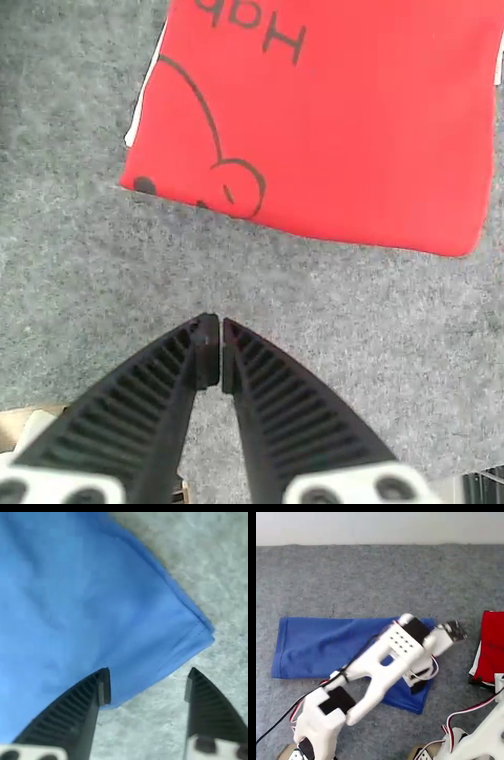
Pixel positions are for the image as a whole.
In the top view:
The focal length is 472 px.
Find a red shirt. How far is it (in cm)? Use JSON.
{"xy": [327, 114], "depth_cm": 19.0}
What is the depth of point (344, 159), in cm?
18.9
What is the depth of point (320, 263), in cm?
27.9
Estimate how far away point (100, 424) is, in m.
0.089
